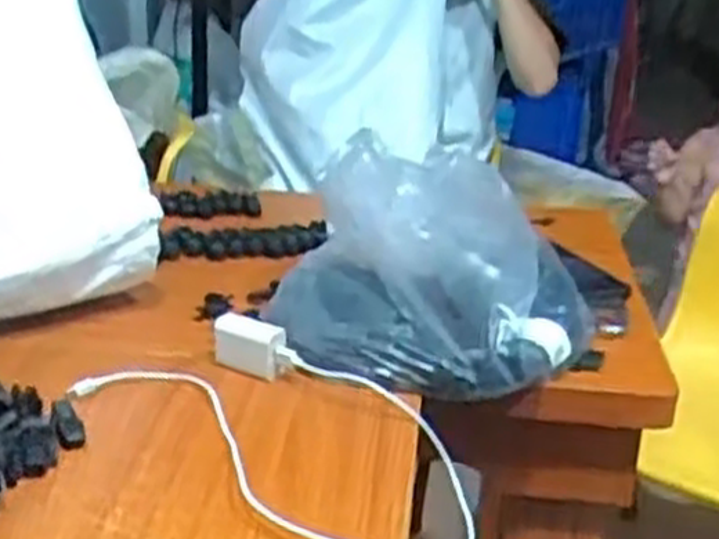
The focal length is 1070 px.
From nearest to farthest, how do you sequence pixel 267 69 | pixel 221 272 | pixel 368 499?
pixel 368 499, pixel 221 272, pixel 267 69

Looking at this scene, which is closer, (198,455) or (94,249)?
(198,455)

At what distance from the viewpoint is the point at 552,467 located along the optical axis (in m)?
0.88

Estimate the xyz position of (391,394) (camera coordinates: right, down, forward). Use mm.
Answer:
(24, 92, 790)

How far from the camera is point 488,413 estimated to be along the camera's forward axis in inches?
32.95

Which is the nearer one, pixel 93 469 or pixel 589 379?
pixel 93 469

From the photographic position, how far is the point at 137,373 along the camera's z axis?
0.81 meters

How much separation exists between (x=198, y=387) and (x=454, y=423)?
8.05 inches

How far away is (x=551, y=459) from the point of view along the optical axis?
872 millimetres

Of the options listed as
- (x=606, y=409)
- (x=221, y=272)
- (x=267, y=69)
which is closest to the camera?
(x=606, y=409)

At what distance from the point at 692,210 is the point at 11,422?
1.36 m

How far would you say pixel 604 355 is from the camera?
0.91 meters

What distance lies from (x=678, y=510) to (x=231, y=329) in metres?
0.93

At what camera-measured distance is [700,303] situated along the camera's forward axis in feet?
5.11

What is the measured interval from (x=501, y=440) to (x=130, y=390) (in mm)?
296

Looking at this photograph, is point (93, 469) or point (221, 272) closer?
point (93, 469)

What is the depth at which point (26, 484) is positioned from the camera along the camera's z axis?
26.22 inches

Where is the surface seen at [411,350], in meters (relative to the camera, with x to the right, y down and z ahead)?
(0.039, 0.061, 0.809)

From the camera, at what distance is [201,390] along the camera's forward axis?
792mm

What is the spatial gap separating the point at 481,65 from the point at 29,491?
4.415ft

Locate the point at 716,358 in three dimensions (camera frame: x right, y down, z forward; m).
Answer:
(0.522, 0.131, 1.600)

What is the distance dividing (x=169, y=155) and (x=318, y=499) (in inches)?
40.33

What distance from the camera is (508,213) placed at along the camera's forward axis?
894 mm
